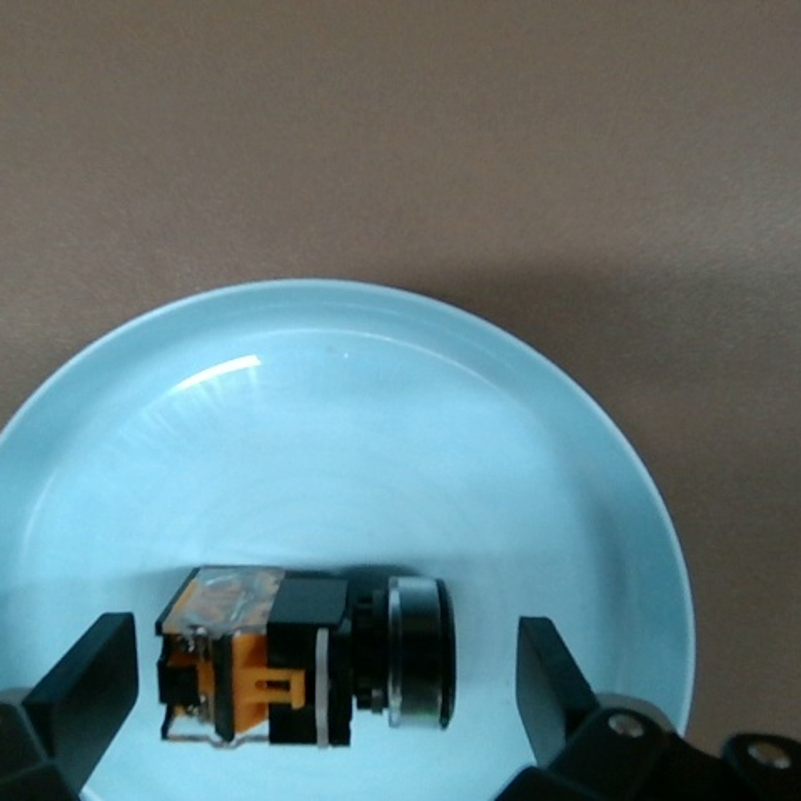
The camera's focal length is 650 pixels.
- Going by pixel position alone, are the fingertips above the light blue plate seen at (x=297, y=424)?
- no
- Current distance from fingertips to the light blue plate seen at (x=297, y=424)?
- 58 millimeters
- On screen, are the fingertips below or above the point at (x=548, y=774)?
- above
